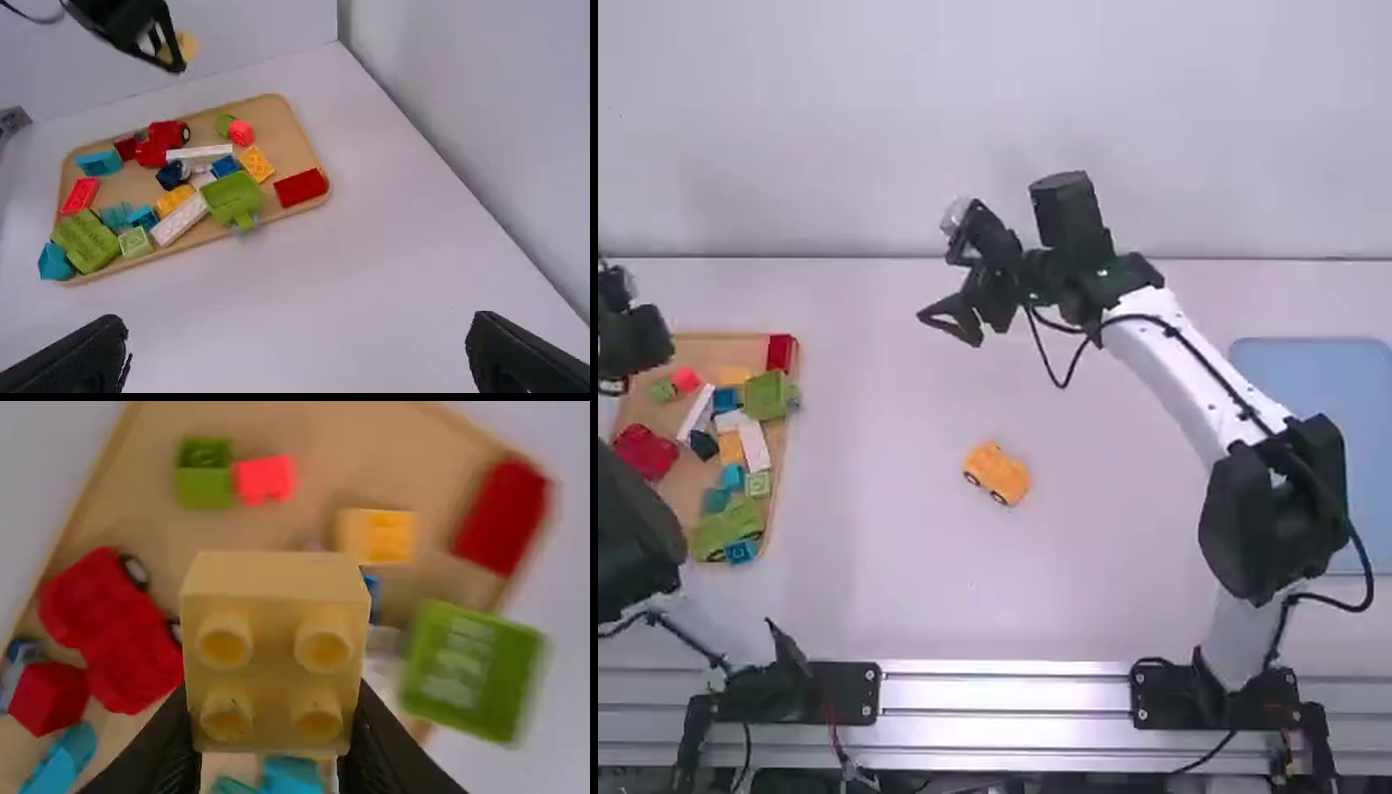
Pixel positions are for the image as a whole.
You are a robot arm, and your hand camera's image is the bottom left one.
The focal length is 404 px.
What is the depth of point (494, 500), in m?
0.24
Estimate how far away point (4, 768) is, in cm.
26.3
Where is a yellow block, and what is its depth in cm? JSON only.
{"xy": [277, 642], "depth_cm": 6.7}
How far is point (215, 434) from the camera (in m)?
0.25
